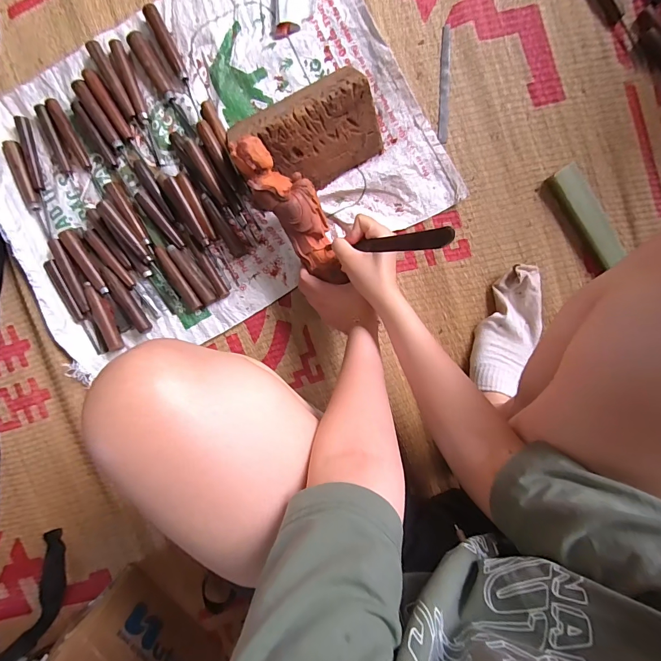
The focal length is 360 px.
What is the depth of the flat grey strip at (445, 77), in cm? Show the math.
Endpoints: (447, 24), (442, 144)
Physical size ≈ 17.9 cm
Size in pixels = √((447 − 442)² + (144 − 24)²) = 120 px
Depth = focal length × physical size / size in pixels = 360 × 17.9 / 120 = 53.7 cm
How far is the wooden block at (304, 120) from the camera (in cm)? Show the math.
Endpoints: (229, 143), (362, 73)
Physical size ≈ 21.3 cm
Size in pixels = √((362 − 229)² + (143 − 73)²) = 150 px
Depth = focal length × physical size / size in pixels = 360 × 21.3 / 150 = 51.1 cm
